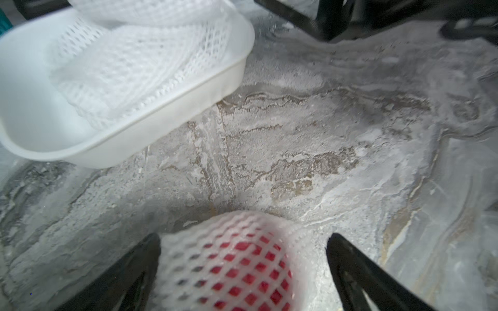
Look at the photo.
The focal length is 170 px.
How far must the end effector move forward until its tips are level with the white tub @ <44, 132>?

Around 0.092 meters.

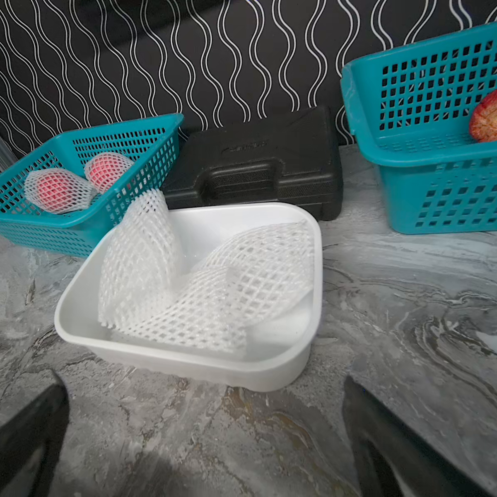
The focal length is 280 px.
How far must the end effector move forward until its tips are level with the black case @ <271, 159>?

Around 0.291 meters.

